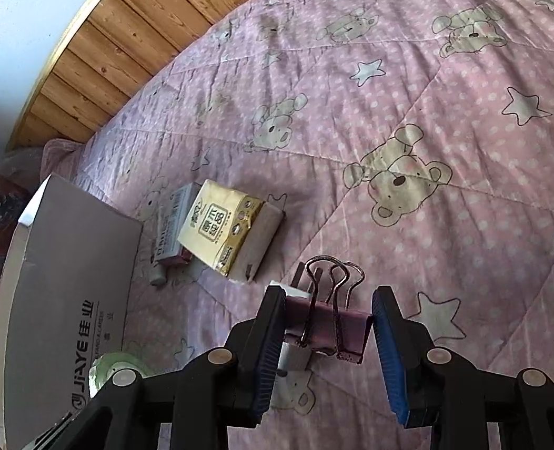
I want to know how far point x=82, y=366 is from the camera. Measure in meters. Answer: 0.238 m
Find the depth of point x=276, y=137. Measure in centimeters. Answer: 25.3 cm
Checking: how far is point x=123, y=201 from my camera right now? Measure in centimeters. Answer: 41.0 cm
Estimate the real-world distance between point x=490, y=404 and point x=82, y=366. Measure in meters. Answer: 0.306 m
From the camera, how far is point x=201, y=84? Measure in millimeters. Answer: 404 mm
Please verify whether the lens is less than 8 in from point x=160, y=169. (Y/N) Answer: N
